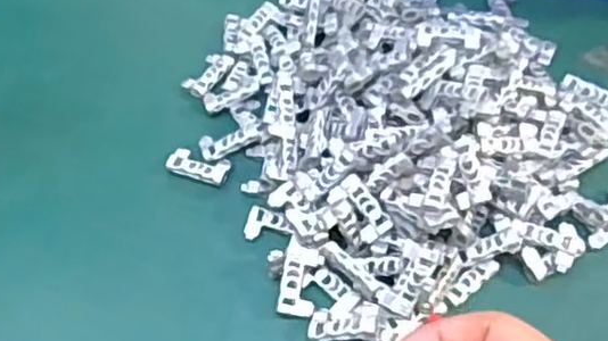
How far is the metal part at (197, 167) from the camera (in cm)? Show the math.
Opposite edges: (166, 158), (227, 175)
True size ≈ 3.2 cm
Size in pixels = √((227 − 166)² + (175 − 158)²) = 63 px
Focal length ≈ 730 px
Distance from the camera = focal length × true size ÷ size in pixels = 730 × 3.2 ÷ 63 = 37.1 cm
